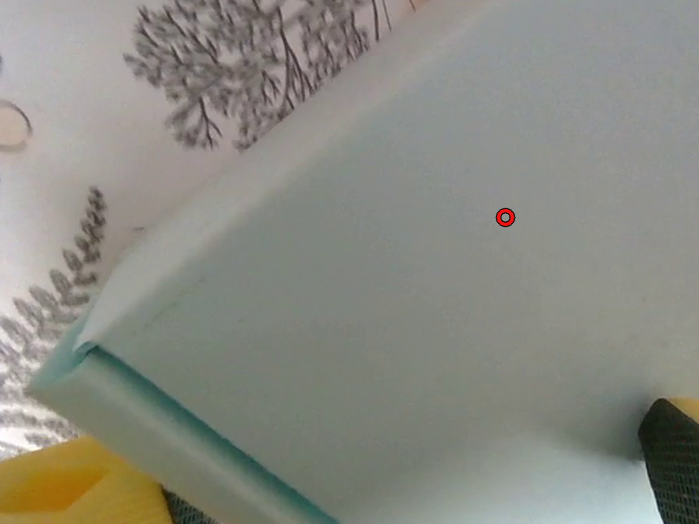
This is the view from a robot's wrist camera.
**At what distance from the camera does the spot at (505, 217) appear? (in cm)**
7.1 cm

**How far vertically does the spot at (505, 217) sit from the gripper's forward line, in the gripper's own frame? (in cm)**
up 4.2 cm

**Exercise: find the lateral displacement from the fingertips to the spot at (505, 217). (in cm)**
right 0.9 cm

